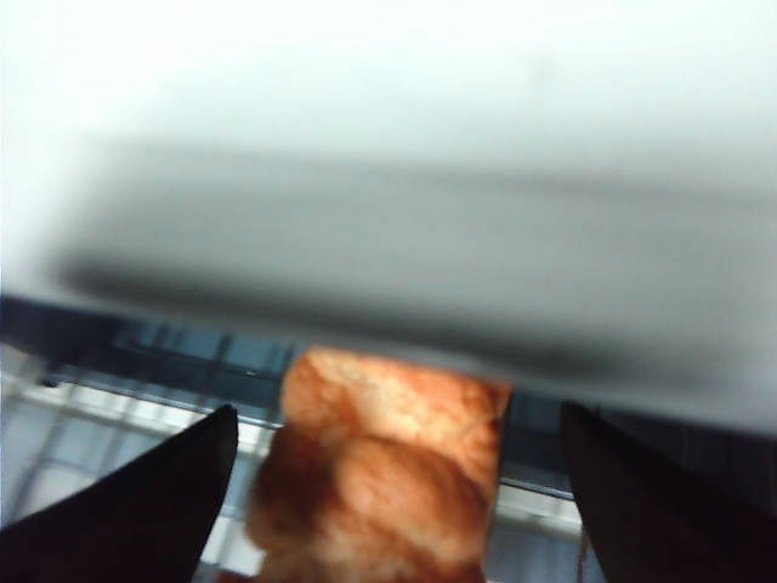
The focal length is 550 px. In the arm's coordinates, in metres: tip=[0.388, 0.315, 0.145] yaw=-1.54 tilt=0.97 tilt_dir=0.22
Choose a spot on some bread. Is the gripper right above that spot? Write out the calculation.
Bread: at (373, 491)
Where the gripper would land: (402, 421)
Gap right in the picture ≈ -0.004 m
Gap up in the picture ≈ -0.017 m
Picture right, in the arm's axes = (cos(yaw), sin(yaw)) = (cos(-1.54), sin(-1.54)) = (0.031, -1.000)
Picture up, in the arm's axes = (-sin(yaw), cos(yaw)) = (1.000, 0.031)
Move = gap right * picture right + gap up * picture up = -0.004 * (0.031, -1.000) + (-0.017) * (1.000, 0.031) = (-0.017, 0.003) m
Goal = tip + move = (0.388, 0.315) + (-0.017, 0.003) = (0.371, 0.318) m
Distance to move = sqrt((-0.017)^2 + 0.003^2) = 0.017 m
Lined up (within 0.02 m)? 0.017 < 0.02, so yes
